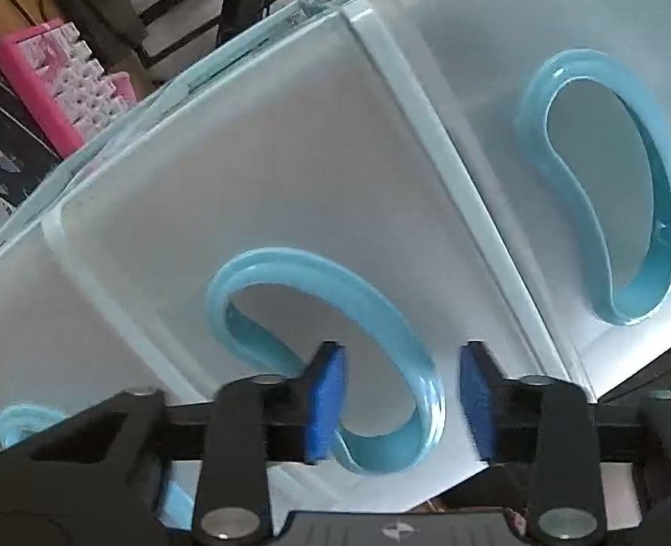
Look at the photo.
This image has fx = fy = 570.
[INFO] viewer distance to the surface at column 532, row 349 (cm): 16.5
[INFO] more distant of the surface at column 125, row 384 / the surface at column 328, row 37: surface at column 125, row 384
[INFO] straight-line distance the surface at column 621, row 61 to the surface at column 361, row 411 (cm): 12.6
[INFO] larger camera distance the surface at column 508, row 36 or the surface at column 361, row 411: surface at column 361, row 411
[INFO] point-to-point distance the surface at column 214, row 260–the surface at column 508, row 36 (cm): 9.1
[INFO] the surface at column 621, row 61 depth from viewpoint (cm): 12.8
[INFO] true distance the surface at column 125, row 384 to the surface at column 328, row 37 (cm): 10.7
